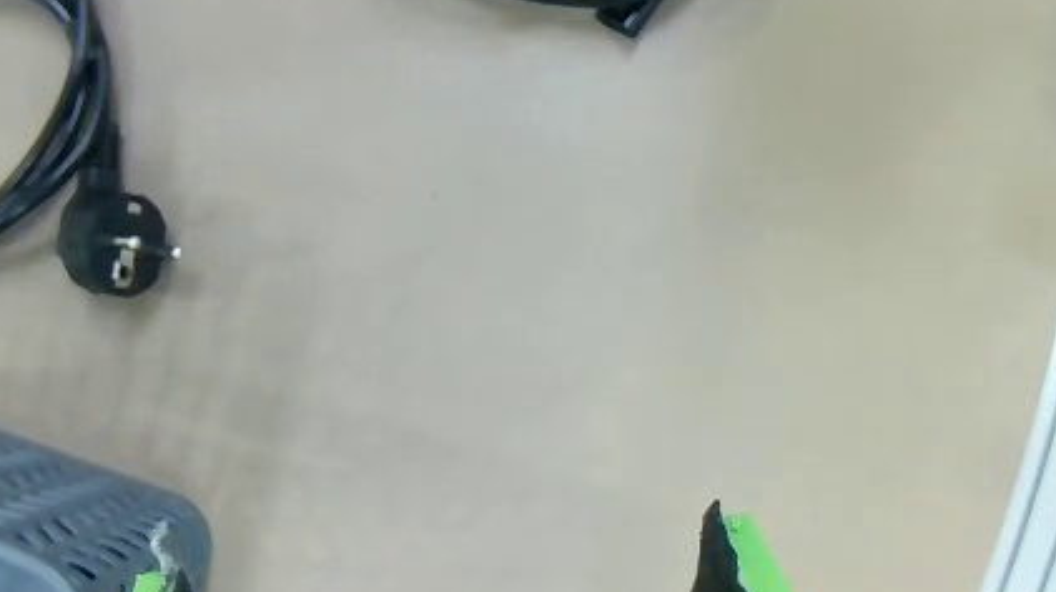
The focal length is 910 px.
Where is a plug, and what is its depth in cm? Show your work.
Position in the image: (114, 244)
Opposite edges: (102, 293), (133, 197)
Apparent span = √((133 − 102)² + (293 − 197)²) = 101 px
Actual span ≈ 3.6 cm
Depth = focal length × actual span ÷ apparent span = 910 × 3.6 ÷ 101 = 32.4 cm
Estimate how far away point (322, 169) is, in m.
0.329
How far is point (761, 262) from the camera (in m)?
0.321
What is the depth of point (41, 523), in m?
0.249
